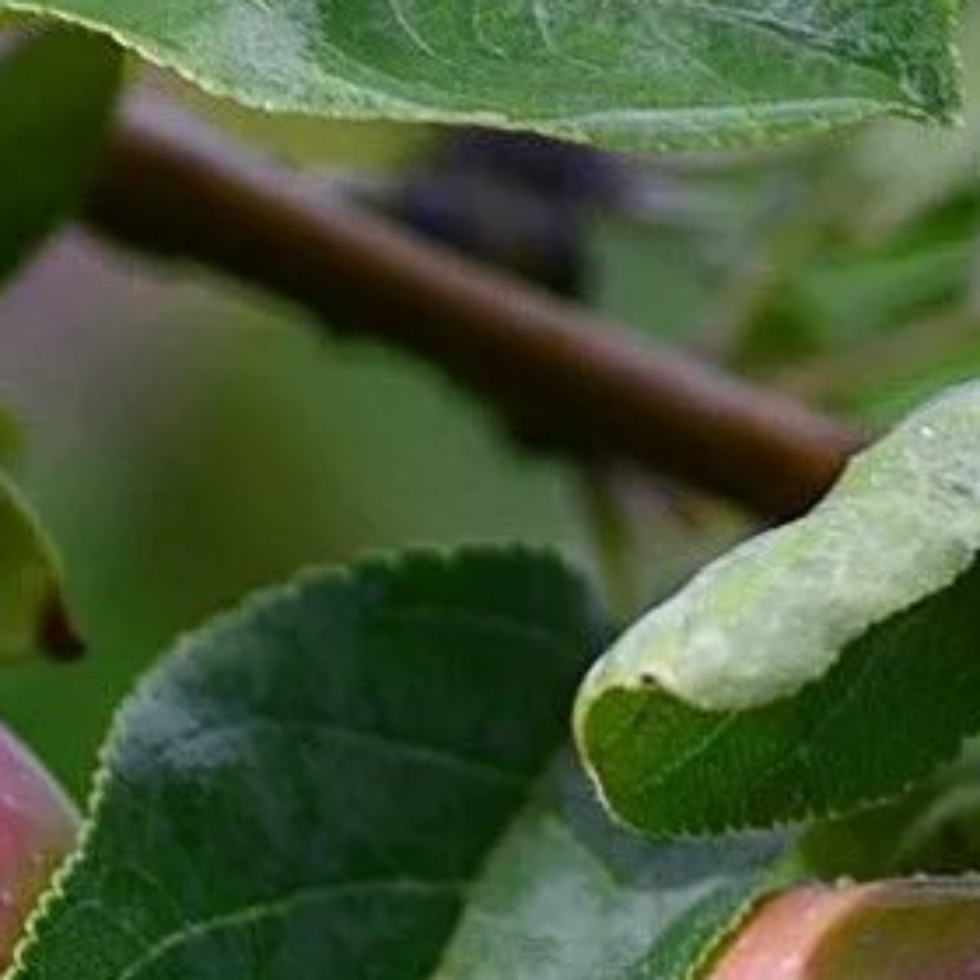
distance from camera to the brown branch at 463,316 (cm): 47.8
